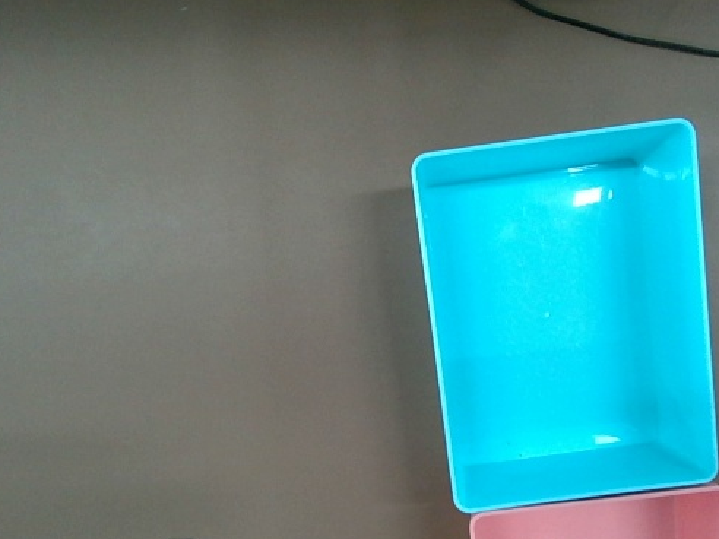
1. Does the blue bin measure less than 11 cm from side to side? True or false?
False.
